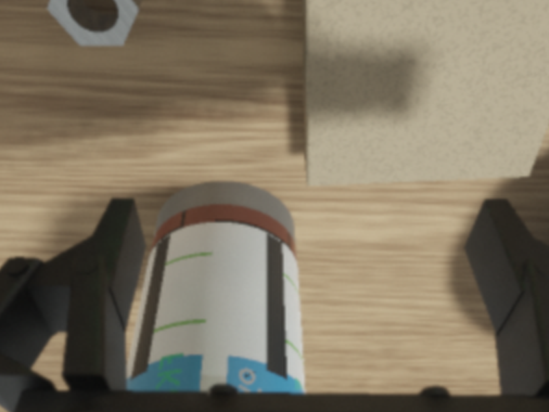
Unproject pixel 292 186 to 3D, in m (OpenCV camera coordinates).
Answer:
(0.008, -0.009, 0.238)

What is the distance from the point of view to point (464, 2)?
15.4cm

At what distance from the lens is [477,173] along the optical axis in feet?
0.675

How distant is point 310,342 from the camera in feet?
1.115

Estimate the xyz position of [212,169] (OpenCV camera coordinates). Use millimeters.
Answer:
(-28, -16, 230)

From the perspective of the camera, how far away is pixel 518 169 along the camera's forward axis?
0.205 metres

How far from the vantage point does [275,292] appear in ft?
0.671

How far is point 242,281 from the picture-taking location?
0.198 metres

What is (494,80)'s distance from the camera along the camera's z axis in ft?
0.574

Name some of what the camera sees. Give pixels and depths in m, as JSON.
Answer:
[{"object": "nut", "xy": [93, 21], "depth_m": 0.170}, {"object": "box", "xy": [451, 2], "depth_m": 0.154}, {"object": "bottle", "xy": [219, 296], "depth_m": 0.192}]

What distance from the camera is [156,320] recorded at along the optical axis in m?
0.192

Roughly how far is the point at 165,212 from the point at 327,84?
0.338 ft
